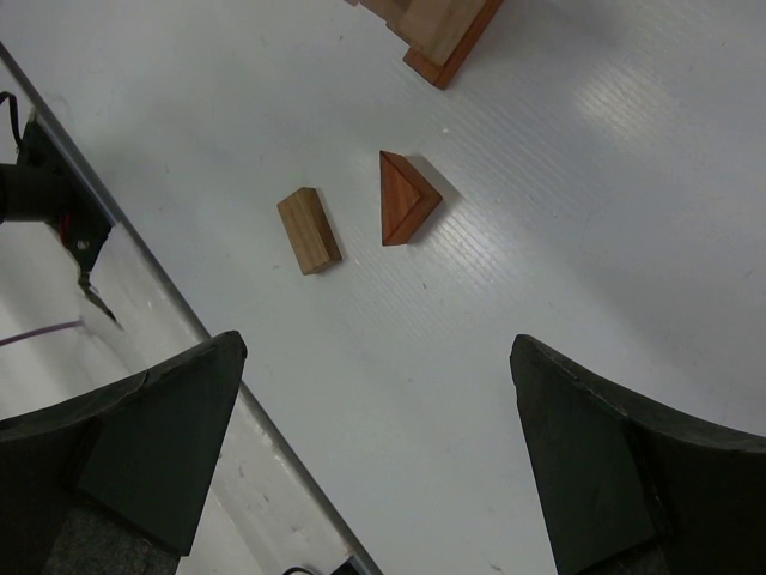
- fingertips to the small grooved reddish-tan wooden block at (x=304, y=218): 8.6 inches
